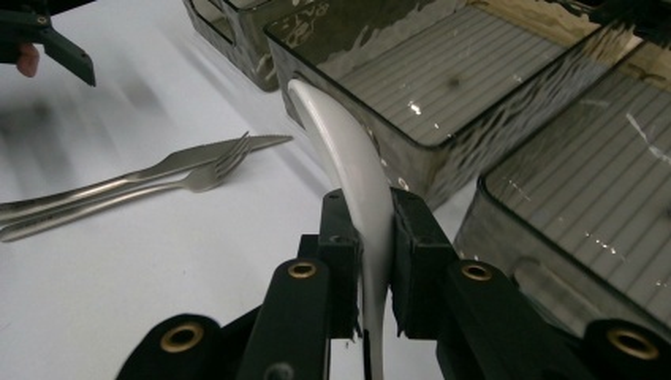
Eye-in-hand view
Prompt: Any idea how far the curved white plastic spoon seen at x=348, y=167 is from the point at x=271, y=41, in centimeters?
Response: 17.1

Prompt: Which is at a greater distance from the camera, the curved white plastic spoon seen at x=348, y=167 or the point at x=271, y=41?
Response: point at x=271, y=41

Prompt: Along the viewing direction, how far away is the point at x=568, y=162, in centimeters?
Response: 24.2

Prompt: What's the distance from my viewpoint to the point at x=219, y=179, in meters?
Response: 0.258

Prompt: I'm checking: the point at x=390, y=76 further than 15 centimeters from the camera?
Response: yes

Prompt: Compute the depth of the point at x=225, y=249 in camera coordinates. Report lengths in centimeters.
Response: 22.7

